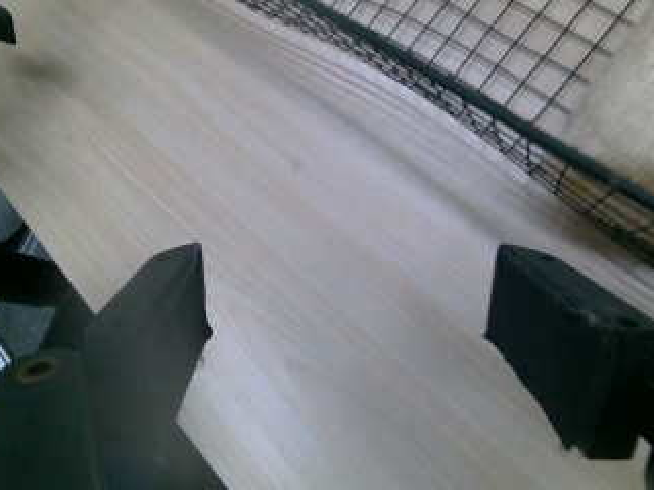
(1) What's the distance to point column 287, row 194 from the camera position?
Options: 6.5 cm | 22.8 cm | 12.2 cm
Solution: 22.8 cm
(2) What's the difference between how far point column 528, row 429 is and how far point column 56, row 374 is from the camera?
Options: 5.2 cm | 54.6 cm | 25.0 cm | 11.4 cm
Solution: 11.4 cm
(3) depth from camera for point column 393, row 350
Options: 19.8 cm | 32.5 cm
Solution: 19.8 cm
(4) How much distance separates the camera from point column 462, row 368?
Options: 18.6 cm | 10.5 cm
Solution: 18.6 cm
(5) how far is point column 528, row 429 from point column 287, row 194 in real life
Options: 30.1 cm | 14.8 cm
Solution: 14.8 cm
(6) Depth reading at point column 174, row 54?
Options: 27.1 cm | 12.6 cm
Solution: 27.1 cm
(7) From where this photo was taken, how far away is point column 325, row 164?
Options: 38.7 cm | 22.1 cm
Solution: 22.1 cm
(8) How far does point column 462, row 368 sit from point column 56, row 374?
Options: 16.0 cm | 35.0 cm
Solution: 16.0 cm
